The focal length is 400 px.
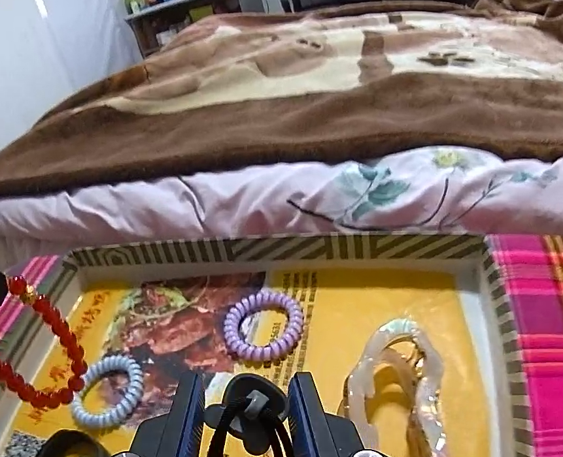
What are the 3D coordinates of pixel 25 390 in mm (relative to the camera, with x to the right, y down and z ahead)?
(-116, 71, 145)

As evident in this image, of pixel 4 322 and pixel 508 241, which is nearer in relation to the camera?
pixel 508 241

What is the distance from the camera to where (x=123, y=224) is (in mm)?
535

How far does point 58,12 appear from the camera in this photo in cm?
156.4

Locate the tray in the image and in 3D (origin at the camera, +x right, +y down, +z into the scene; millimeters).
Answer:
(499, 304), at (124, 38, 199)

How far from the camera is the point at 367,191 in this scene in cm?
45.7

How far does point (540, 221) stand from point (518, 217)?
0.029 metres

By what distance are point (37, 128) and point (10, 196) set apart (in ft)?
0.640

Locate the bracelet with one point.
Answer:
(35, 343)

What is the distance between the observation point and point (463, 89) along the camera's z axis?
0.660 metres

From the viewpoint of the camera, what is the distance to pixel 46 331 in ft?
0.893

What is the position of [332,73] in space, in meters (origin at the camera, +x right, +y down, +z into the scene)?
(0.110, -0.324, 0.792)

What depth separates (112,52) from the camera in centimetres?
199.5

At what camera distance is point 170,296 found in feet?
0.954

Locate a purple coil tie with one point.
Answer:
(263,324)

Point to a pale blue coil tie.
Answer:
(107, 382)

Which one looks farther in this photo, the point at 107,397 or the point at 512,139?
the point at 512,139

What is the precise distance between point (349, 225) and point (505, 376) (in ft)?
0.963

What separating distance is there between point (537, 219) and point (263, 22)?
59.11 inches

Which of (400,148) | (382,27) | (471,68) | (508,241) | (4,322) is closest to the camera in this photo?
(508,241)

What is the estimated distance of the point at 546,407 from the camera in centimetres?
16.9
